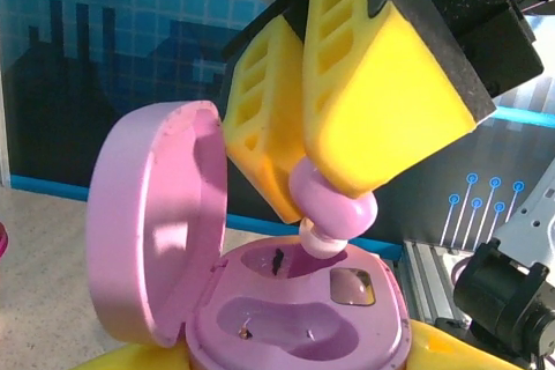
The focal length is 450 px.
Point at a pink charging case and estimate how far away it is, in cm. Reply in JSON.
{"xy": [298, 338], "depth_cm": 7.8}
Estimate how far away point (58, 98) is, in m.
0.748
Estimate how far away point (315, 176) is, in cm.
9.2
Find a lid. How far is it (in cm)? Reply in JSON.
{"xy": [157, 200], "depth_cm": 8.1}
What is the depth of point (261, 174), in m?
0.097
